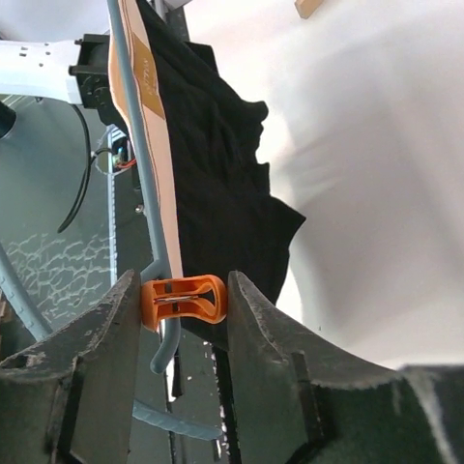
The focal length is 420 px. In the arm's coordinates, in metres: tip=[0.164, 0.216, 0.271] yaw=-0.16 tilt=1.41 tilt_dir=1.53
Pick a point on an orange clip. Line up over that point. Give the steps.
Orange clip: at (190, 297)
Where the gripper would land: (185, 279)
Offset right in the image: about 0.007 m
Offset up in the image: about -0.009 m
Image right, in the arm's axes = (cos(yaw), sin(yaw)) = (cos(-0.16), sin(-0.16)) = (0.987, -0.159)
Image up, in the arm's axes = (-sin(yaw), cos(yaw)) = (0.159, 0.987)
Move = offset right * image right + offset up * image up = 0.007 * (0.987, -0.159) + (-0.009) * (0.159, 0.987) = (0.005, -0.010) m
Target = tip + move = (0.164, 0.216) + (0.005, -0.010) = (0.169, 0.206) m
Distance to move = sqrt(0.005^2 + (-0.010)^2) = 0.011 m
Lined up already (within 0.02 m)? 0.011 < 0.02, so yes
